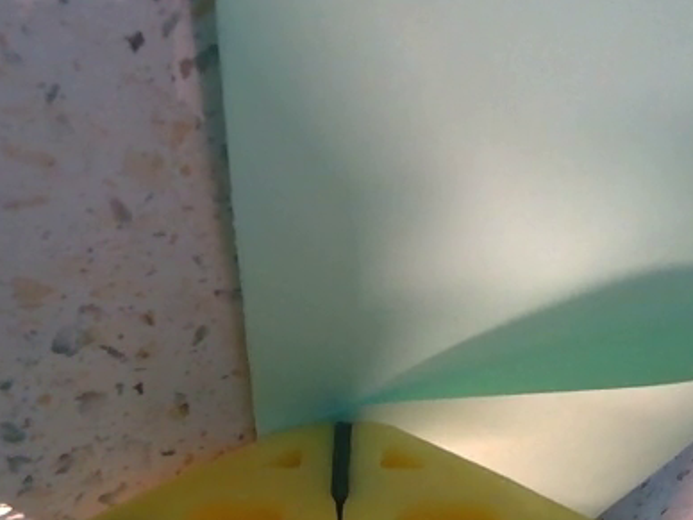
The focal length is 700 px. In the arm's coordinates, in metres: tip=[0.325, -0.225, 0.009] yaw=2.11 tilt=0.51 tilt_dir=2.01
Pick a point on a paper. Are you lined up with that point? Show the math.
Paper: at (565, 33)
Where the gripper would land: (336, 450)
Gap right in the picture ~ 0.028 m
Gap up in the picture ~ 0.053 m
Picture right, in the arm's axes = (cos(yaw), sin(yaw)) = (cos(2.11), sin(2.11)) = (-0.513, 0.858)
Picture up, in the arm's axes = (-sin(yaw), cos(yaw)) = (-0.858, -0.513)
Move = gap right * picture right + gap up * picture up = 0.028 * (-0.513, 0.858) + 0.053 * (-0.858, -0.513) = (-0.060, -0.003) m
Goal = tip + move = (0.325, -0.225) + (-0.060, -0.003) = (0.265, -0.228) m
Length of the move = sqrt((-0.060)**2 + (-0.003)**2) = 0.060 m
Lined up (within 0.02 m)? 0.060 >= 0.02, so no
